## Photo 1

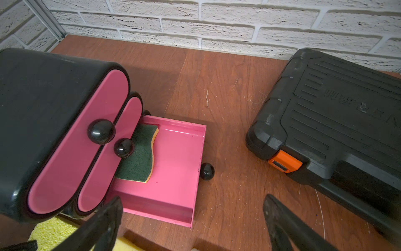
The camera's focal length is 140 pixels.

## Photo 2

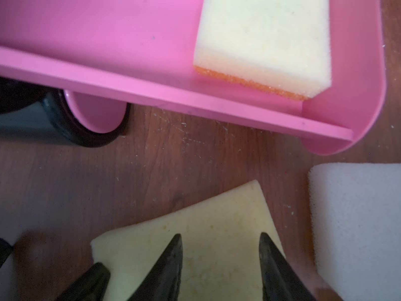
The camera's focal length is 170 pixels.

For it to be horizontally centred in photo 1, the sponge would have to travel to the right.
